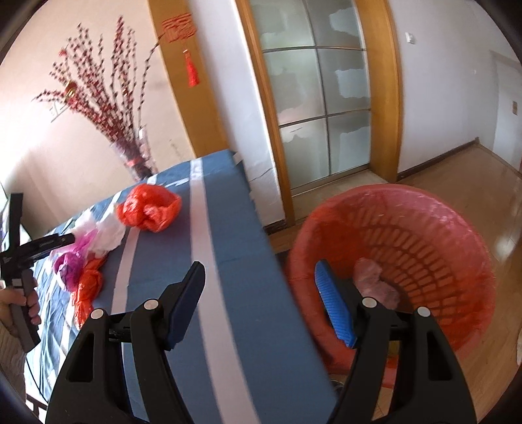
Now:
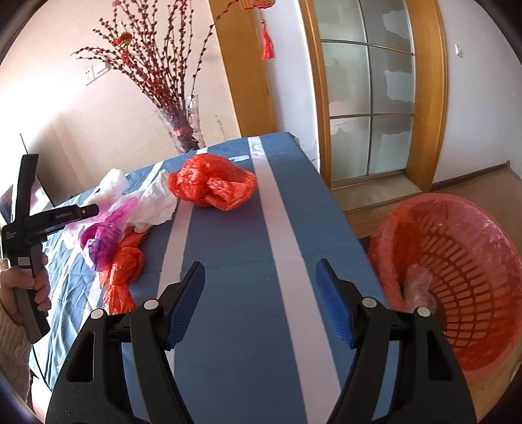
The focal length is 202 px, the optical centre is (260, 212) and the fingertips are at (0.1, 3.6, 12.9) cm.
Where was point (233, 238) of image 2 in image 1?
[166, 255]
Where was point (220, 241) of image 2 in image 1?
[156, 258]
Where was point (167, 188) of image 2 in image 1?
[117, 217]
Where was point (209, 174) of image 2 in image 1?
[146, 202]
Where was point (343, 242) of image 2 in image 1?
[255, 249]
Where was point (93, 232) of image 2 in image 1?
[62, 259]
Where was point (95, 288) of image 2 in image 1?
[69, 307]
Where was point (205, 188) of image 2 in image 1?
[143, 214]
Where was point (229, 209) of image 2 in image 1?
[159, 231]
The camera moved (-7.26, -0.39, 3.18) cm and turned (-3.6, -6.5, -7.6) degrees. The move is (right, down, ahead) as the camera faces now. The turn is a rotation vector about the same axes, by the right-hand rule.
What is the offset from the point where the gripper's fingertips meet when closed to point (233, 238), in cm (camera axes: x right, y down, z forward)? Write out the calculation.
In image 1: (166, 255)
Lens distortion: too large to triangulate
Estimated depth ~ 23.1 cm
Right of the camera = (x - centre x) * depth / focal length = (233 - 260) * 23.1 / 202 = -3.1 cm
Down from the camera = (y - centre y) * depth / focal length = (238 - 212) * 23.1 / 202 = 3.0 cm
Offset = (right, down, depth) - fingertips = (-3.1, 3.0, 23.1) - (0.1, 3.6, 12.9) = (-3.2, -0.6, 10.2) cm
Is that point where the fingertips would close? no
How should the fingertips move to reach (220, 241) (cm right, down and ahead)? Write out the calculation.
In image 1: (156, 258)
Lens distortion: too large to triangulate
Estimated depth ~ 23.1 cm
Right of the camera ~ -4.7 cm
Down from the camera ~ 3.4 cm
Offset = (right, down, depth) - fingertips = (-4.7, 3.4, 23.1) - (0.1, 3.6, 12.9) = (-4.8, -0.2, 10.2) cm
Is that point where the fingertips would close? no
